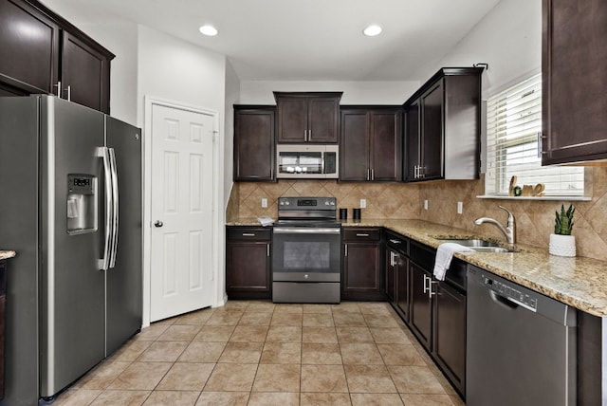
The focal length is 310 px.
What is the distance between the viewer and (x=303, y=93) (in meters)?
3.83

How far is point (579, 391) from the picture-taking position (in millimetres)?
1070

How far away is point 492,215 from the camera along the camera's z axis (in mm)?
2527

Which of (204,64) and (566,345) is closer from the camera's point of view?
(566,345)

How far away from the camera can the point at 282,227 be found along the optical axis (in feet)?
11.8

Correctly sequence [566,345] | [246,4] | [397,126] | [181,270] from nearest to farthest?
[566,345] < [246,4] < [181,270] < [397,126]

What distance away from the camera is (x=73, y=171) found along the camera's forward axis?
197 centimetres

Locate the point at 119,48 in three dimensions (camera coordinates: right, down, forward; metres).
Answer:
(-1.69, -1.42, 2.90)

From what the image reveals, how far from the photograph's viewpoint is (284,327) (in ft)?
9.69

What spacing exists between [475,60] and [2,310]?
3842mm

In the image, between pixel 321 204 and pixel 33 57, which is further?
pixel 321 204

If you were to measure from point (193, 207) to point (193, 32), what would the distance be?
167cm

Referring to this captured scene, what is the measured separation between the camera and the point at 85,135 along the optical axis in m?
2.05

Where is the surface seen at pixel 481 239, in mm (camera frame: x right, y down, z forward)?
(1394, 286, 2463)

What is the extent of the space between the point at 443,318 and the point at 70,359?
7.83 ft

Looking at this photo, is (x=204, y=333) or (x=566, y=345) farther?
(x=204, y=333)

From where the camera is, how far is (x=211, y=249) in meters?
3.37

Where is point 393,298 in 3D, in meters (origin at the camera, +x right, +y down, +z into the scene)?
(0.94, 1.00, 3.31)

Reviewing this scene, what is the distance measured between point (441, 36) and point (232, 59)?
219 cm

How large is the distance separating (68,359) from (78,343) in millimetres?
95

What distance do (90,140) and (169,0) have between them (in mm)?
1291

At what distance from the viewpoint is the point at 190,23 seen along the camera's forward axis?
280 centimetres

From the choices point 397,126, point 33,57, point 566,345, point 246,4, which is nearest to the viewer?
point 566,345
